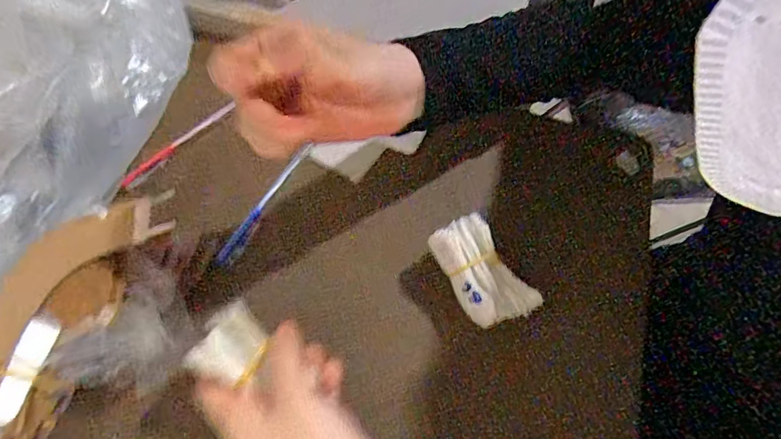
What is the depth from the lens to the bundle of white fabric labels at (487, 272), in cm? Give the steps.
Edges: (453, 220), (526, 316)
Physical size across the line of sight: about 8.4 cm
Size in the image = sqrt((526 - 453)^2 + (316 - 220)^2) = 121 px
Focal length: about 480 px
Depth = focal length * physical size / size in the image = 480 * 8.4 / 121 = 33.3 cm
